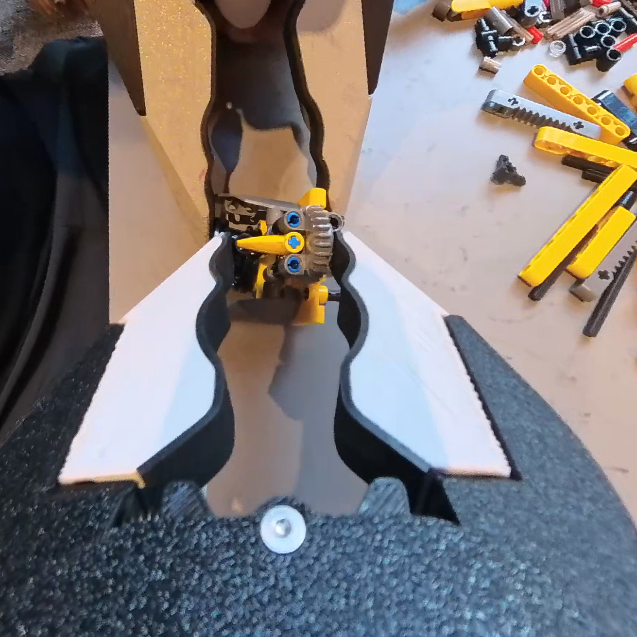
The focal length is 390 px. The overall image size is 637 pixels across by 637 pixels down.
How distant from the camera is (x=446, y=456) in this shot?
0.070m

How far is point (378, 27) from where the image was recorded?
13.3 cm

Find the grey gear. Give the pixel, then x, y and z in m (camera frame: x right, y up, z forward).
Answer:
(319, 241), at (0.000, 0.027, 0.134)

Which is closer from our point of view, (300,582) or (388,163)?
(300,582)

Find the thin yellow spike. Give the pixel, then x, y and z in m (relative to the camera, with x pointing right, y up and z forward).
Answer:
(259, 242), at (-0.021, 0.027, 0.136)

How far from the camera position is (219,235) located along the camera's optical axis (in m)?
0.130

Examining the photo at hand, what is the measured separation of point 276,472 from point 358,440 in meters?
0.113

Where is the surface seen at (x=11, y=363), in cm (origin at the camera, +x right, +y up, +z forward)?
(-20.1, -2.9, 24.4)

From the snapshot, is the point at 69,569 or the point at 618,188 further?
the point at 618,188

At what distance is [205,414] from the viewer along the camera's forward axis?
0.072 meters

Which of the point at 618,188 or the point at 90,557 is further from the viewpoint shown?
the point at 618,188

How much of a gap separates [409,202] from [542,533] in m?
0.160

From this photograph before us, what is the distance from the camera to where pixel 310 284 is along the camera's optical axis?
0.498 feet

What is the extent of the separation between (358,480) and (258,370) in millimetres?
64

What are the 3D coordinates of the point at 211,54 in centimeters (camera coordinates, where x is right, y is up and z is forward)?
(-3.8, 9.2, 12.5)

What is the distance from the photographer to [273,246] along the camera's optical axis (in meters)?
0.137

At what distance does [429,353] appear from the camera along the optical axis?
0.089 metres

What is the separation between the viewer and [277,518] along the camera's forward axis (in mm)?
60

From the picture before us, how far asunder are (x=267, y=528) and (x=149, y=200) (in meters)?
0.180
